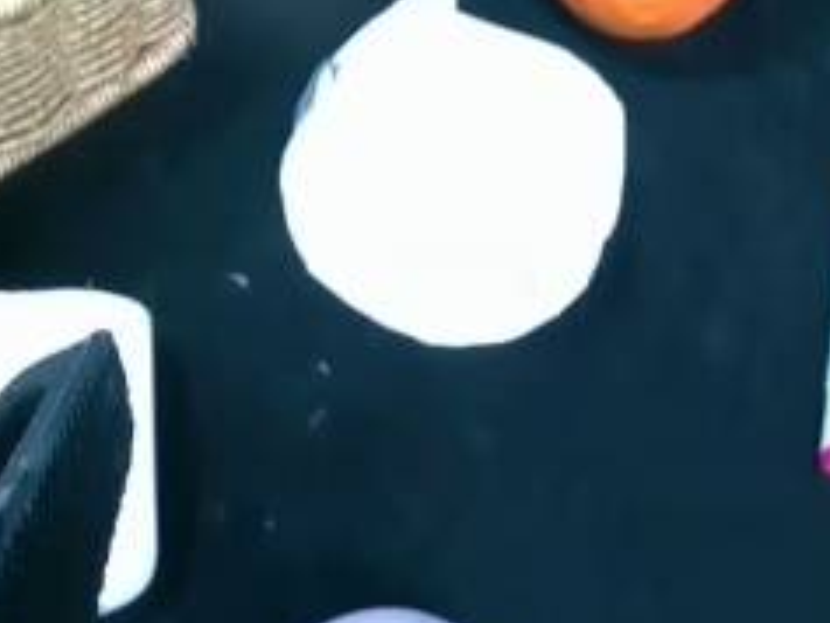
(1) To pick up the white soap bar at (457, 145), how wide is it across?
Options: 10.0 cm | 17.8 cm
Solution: 10.0 cm
